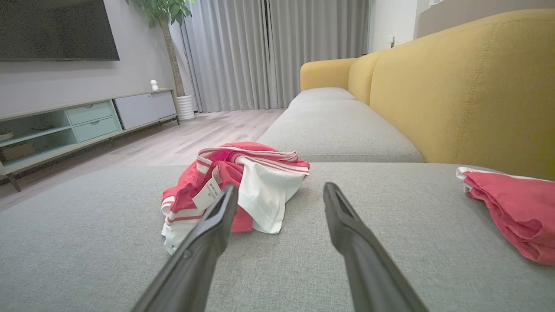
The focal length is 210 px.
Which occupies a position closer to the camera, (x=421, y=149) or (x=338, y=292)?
(x=338, y=292)

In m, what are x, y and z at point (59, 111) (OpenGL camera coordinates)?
(-1.789, 0.510, -1.674)

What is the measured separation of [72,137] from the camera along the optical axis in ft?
5.82

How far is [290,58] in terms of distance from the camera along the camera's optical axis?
343.4cm

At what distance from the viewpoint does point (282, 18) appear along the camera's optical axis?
3.22m

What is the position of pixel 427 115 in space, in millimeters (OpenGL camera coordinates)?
(469, 180, -660)

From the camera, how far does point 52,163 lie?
74.93 inches

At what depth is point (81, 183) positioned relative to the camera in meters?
0.49

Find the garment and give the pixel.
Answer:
(233, 181)

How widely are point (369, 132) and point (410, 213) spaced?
49.5 centimetres

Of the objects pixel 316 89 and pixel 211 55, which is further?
pixel 211 55

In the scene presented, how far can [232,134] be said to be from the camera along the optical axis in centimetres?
237.2

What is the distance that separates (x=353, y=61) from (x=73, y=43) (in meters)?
2.91

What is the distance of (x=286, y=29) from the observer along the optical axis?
3.28 m

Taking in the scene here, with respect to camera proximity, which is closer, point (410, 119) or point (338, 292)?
point (338, 292)

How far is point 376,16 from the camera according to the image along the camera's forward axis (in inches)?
100.63

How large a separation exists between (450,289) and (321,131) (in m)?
0.62

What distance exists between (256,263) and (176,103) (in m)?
3.30
